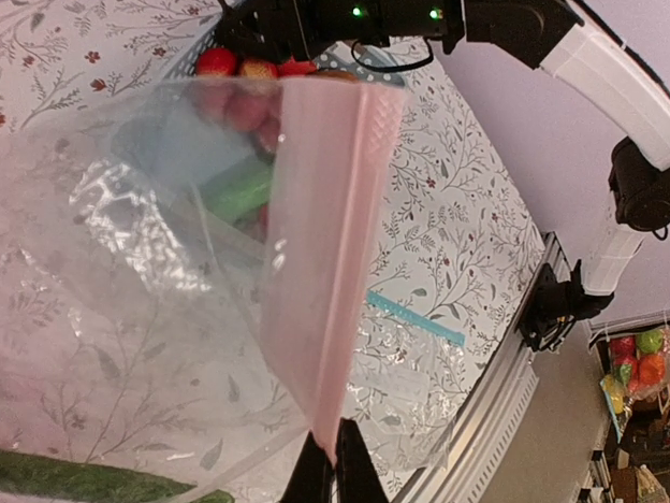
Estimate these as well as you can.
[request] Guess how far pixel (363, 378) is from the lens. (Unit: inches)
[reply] 14.0
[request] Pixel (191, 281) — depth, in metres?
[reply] 0.292
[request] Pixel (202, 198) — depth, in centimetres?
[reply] 30.4
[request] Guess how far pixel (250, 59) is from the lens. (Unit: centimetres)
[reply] 28.9
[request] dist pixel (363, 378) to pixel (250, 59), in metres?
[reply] 0.323
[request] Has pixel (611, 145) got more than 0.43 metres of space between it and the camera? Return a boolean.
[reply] true
